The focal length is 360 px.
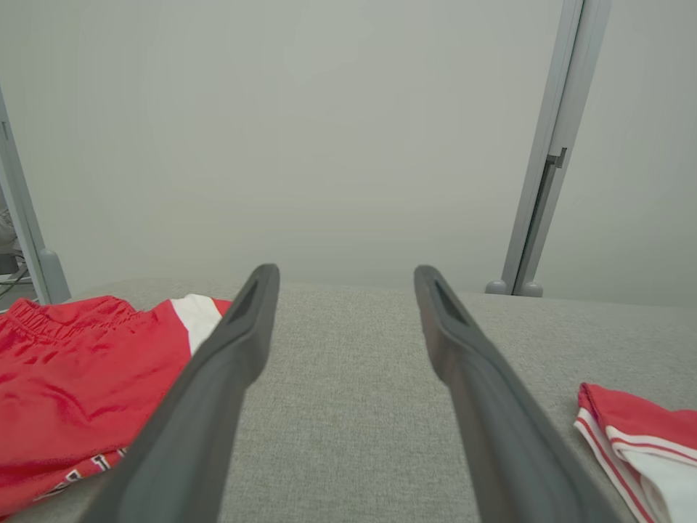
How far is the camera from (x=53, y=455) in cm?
18.9

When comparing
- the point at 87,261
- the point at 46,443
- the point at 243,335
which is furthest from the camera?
the point at 87,261

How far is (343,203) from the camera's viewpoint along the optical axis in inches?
26.80

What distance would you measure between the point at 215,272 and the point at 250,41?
0.458m

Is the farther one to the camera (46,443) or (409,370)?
(409,370)

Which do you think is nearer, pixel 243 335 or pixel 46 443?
pixel 243 335

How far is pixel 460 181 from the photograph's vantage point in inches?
25.12

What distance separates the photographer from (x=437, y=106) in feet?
1.926

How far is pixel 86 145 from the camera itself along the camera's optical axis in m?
0.687

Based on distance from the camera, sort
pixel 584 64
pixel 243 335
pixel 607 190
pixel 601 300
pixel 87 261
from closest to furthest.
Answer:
pixel 243 335, pixel 584 64, pixel 607 190, pixel 601 300, pixel 87 261

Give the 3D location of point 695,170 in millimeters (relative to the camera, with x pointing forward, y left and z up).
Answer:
(580, -607, 159)

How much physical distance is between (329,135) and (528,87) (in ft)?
1.115

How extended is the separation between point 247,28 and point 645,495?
0.722 metres

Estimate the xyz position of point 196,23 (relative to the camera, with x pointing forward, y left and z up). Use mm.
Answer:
(572, 252, 394)

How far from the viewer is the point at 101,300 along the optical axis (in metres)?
0.345

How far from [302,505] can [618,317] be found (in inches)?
15.06

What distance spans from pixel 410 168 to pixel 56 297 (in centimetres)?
89.1

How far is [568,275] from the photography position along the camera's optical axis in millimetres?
699

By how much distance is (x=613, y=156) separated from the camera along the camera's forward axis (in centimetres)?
59.1

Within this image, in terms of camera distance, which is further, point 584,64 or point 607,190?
point 607,190

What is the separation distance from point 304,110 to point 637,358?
1.885 ft

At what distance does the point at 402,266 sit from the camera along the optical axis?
0.725 metres

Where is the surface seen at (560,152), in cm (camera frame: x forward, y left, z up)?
(60.2, -37.2, 19.1)
